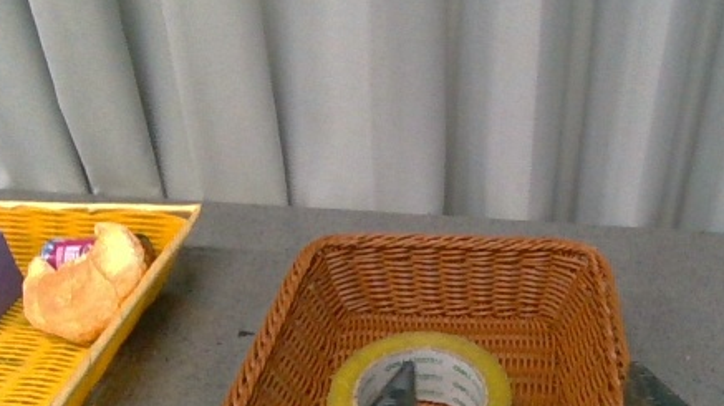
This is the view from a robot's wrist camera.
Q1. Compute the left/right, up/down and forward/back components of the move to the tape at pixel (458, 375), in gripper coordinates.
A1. Left: 0.6 centimeters; down: 22.5 centimeters; forward: 24.7 centimeters

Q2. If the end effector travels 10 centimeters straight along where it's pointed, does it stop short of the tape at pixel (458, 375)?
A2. Yep

